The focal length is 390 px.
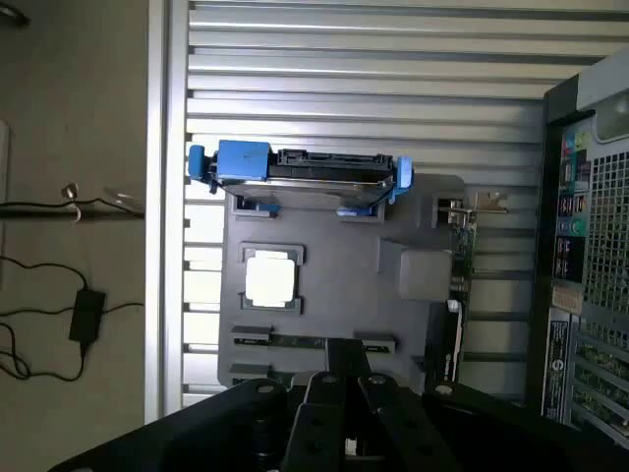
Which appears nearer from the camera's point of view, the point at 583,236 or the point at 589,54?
the point at 583,236

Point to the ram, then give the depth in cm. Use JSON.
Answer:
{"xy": [296, 342], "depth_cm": 35.6}

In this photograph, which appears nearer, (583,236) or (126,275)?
(583,236)

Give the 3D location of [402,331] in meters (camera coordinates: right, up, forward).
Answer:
(0.081, -0.084, 0.355)

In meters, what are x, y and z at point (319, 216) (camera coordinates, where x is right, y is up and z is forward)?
(0.006, 0.022, 0.353)

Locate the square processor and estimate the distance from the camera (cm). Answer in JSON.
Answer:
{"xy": [270, 277], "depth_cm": 34.2}

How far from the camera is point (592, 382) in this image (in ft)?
1.017

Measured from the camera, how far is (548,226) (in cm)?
33.7

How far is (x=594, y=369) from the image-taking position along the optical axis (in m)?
0.308

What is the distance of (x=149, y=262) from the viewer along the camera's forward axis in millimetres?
366

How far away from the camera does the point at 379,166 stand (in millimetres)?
204

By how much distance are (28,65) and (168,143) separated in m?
1.266

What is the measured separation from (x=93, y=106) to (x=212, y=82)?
1.094m

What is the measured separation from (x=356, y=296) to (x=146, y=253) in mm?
202

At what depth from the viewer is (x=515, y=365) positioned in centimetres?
36.2

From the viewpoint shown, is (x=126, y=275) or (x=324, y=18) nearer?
(x=324, y=18)

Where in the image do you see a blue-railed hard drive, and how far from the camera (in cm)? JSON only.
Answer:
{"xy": [300, 169], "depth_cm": 20.4}

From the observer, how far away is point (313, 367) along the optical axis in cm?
35.9

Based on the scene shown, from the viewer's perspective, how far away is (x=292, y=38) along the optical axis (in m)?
0.357

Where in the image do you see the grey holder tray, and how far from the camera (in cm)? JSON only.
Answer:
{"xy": [393, 319], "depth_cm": 35.5}

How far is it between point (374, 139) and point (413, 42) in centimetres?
9.5
